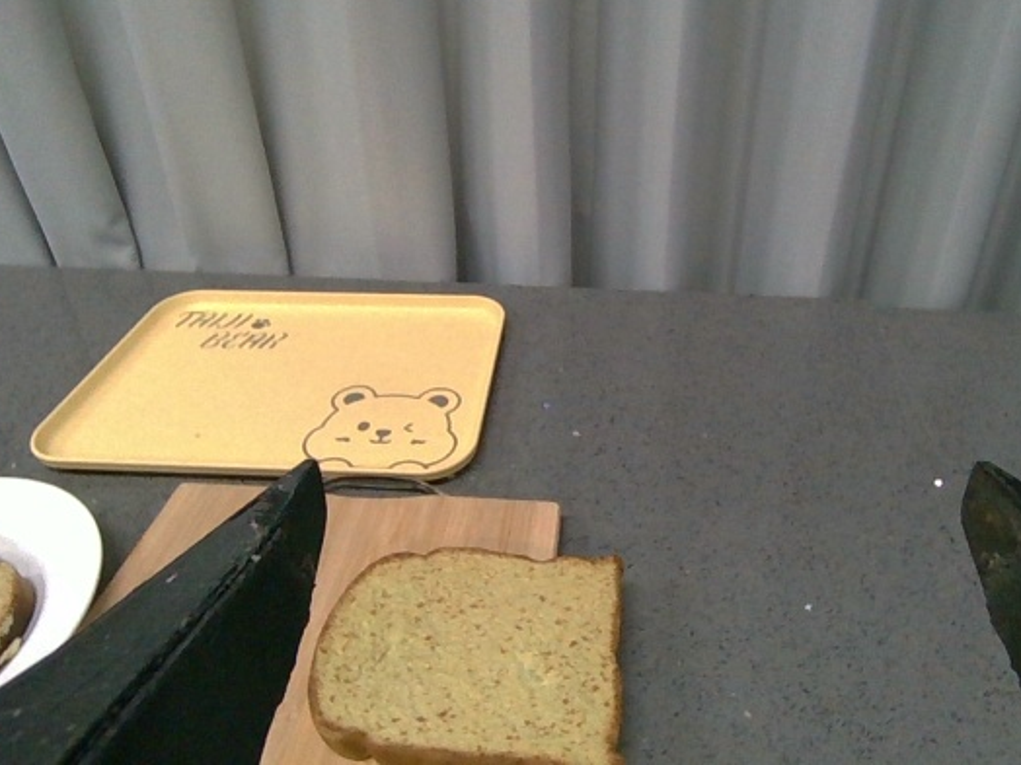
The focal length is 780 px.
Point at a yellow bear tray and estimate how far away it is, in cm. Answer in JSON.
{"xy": [244, 384], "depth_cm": 59.4}
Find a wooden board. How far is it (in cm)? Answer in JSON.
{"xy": [365, 530], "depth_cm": 44.8}
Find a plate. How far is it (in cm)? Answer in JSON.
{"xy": [32, 522], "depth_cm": 44.3}
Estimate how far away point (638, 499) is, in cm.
48.9
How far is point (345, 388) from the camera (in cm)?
58.9
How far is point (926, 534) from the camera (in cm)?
46.4
